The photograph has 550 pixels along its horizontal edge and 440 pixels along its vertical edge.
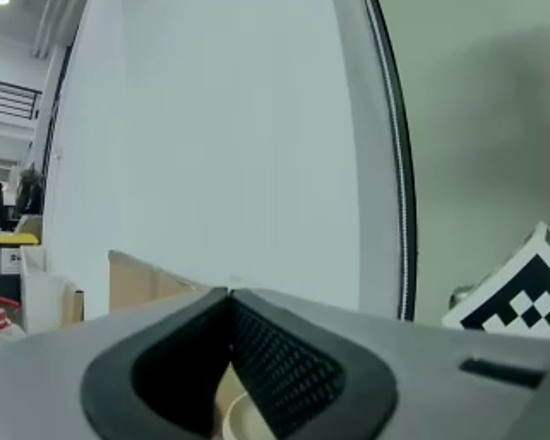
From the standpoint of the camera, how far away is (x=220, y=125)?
1.380 ft

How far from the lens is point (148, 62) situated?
0.624 m

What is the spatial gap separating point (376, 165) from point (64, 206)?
5.318 ft

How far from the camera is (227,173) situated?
1.340 feet

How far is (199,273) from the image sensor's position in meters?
0.452

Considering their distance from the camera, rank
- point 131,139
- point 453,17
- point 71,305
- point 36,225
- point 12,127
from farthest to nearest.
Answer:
point 12,127 > point 36,225 > point 71,305 > point 131,139 > point 453,17

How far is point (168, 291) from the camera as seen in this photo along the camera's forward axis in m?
0.472

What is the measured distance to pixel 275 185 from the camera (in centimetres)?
34.5

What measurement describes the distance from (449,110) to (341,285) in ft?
1.208

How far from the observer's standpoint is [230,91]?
404mm

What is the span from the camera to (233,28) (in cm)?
39.7

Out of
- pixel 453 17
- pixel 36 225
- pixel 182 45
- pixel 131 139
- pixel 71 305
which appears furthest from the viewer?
pixel 36 225

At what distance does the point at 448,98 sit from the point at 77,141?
5.131 ft

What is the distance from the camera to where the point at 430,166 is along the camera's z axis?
0.430 m

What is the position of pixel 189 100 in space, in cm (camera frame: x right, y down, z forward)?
(-17.9, -25.2, 48.4)

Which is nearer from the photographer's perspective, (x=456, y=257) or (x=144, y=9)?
(x=456, y=257)

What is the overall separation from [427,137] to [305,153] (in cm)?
27.2

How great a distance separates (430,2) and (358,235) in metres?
0.512

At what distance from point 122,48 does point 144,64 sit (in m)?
0.330

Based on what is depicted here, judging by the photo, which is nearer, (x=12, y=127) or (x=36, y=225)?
(x=36, y=225)

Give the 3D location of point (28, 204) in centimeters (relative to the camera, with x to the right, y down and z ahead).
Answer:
(-405.7, -5.8, 315.8)

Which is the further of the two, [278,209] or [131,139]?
[131,139]

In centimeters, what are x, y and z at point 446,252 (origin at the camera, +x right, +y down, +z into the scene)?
(29.2, 6.4, 42.2)
